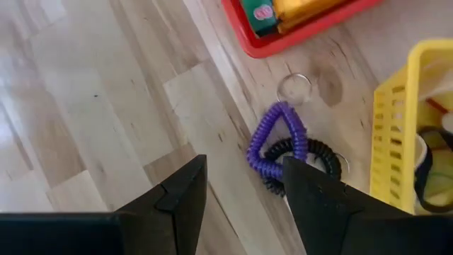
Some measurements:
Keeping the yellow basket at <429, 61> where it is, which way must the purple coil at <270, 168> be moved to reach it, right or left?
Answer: right
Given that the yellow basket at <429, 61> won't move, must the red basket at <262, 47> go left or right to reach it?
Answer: right
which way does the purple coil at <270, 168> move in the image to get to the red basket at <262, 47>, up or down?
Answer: up
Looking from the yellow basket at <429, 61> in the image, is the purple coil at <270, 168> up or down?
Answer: down
